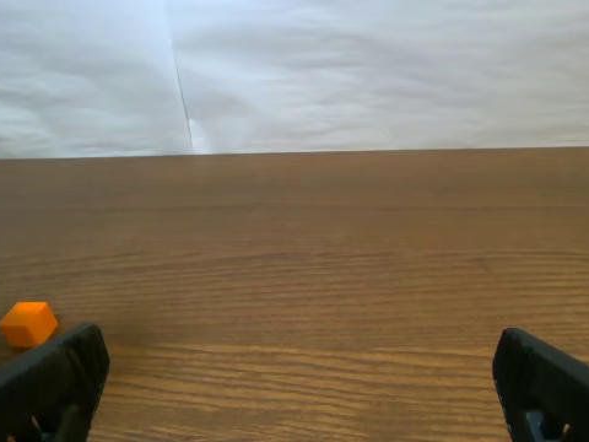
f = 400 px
- farther-by the point at (258,242) vs the orange cube @ (27,322): 11.8 centimeters.
